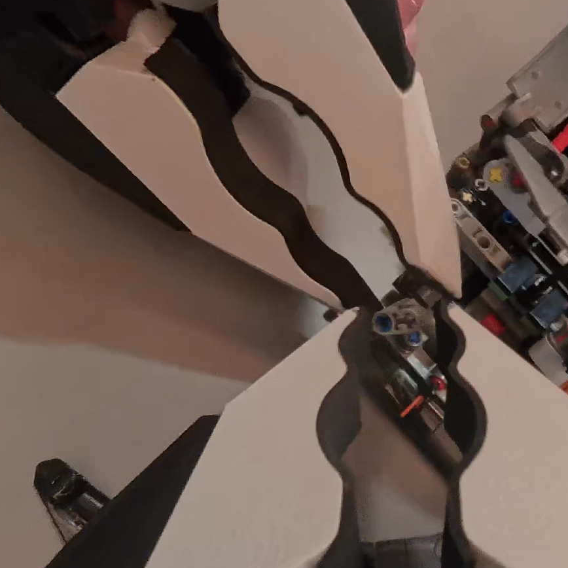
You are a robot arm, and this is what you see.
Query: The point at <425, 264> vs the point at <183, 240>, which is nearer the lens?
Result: The point at <425, 264>.
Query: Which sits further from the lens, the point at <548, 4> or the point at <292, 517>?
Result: The point at <548, 4>.
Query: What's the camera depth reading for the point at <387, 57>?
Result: Around 0.113 m.
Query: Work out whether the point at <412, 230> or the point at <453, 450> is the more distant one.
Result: The point at <453, 450>.
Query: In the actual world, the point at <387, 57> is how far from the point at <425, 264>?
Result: Around 0.051 m.
